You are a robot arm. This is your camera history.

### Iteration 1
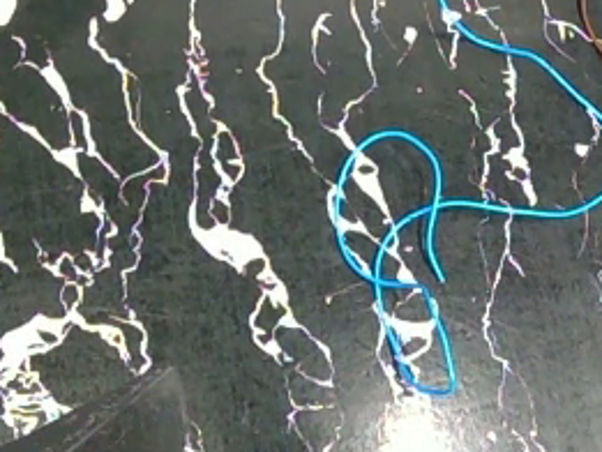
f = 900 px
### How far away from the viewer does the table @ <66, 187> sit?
about 36.7 cm

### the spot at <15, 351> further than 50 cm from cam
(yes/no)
no


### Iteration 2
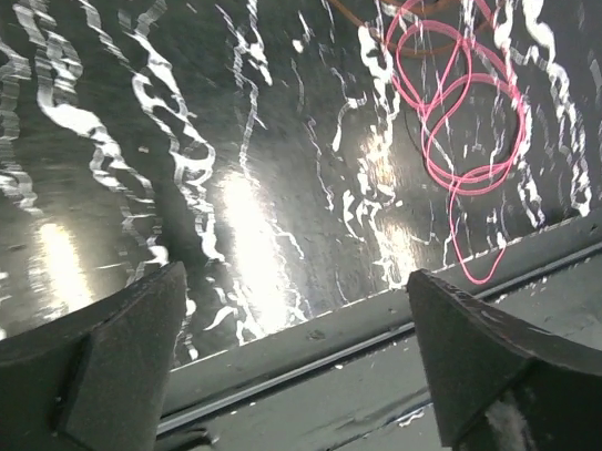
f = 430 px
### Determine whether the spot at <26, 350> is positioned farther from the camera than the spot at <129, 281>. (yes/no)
no

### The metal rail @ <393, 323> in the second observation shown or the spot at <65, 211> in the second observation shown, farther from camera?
the metal rail @ <393, 323> in the second observation shown

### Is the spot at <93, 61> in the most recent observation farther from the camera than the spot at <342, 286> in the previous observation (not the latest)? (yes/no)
no

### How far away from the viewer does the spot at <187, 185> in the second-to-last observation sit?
about 37.1 cm

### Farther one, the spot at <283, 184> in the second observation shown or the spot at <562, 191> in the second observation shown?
the spot at <562, 191> in the second observation shown

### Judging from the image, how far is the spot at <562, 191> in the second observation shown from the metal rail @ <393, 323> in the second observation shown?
about 20.8 cm

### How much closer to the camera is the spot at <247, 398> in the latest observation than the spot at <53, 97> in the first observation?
6.4 cm

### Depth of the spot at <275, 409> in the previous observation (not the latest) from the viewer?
about 34.9 cm

